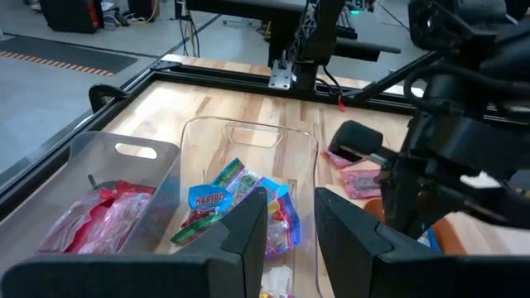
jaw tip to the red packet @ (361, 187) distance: 34.9 cm
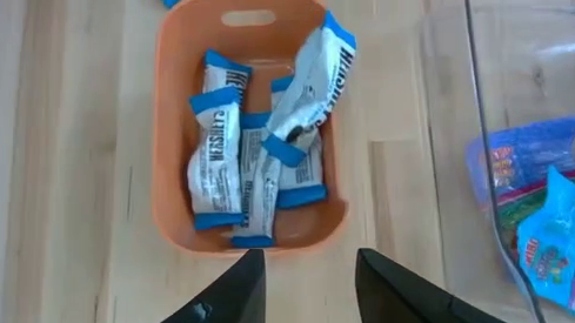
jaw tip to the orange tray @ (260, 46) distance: 20.1 cm
